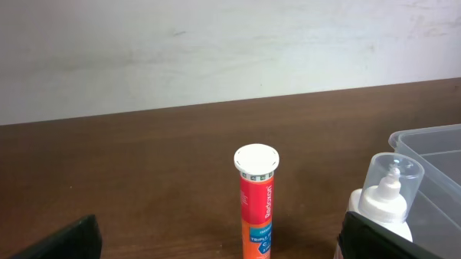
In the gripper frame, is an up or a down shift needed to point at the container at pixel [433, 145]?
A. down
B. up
A. down
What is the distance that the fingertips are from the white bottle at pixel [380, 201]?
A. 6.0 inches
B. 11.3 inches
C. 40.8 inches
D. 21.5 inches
A. 6.0 inches
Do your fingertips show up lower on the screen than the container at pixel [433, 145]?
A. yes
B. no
A. yes
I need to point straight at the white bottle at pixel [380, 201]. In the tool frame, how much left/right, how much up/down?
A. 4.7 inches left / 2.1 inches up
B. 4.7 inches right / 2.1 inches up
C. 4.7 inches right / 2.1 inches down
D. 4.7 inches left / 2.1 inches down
C. 4.7 inches right / 2.1 inches down
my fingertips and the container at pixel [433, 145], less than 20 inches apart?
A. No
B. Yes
B. Yes
